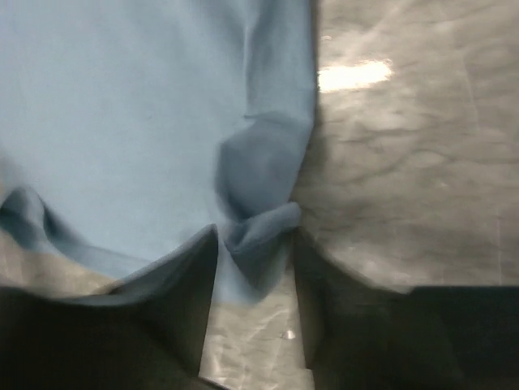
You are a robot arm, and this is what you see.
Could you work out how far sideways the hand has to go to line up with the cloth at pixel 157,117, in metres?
0.078 m to the left
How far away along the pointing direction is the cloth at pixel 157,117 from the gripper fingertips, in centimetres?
11.6 cm
